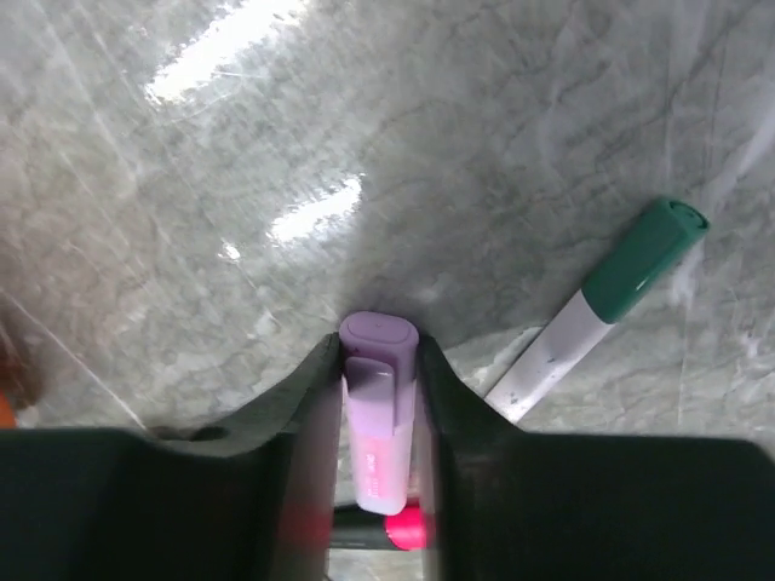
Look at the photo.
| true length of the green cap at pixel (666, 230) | 31 millimetres. |
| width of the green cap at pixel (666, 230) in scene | 12 millimetres. |
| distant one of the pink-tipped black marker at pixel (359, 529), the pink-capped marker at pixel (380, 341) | The pink-tipped black marker. |
